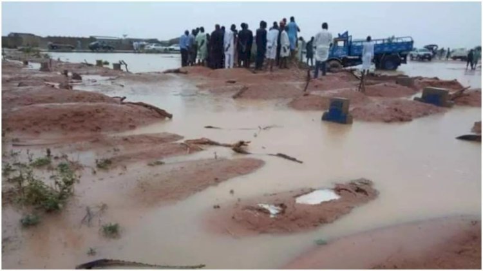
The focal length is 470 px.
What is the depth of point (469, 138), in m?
6.89
